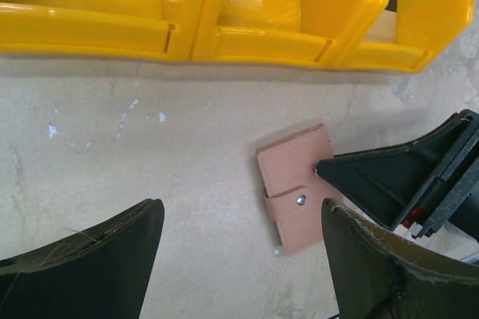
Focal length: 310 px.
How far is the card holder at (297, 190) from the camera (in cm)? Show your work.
Real size ≈ 10.7 cm
Edge pixels: (288, 135), (315, 242)
Apparent size = √((315 - 288)² + (242 - 135)²) = 110 px
Distance = focal length · real size / apparent size = 310 · 10.7 / 110 = 30.2 cm
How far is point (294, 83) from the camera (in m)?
0.282
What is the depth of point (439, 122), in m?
0.391
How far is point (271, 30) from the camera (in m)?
0.215
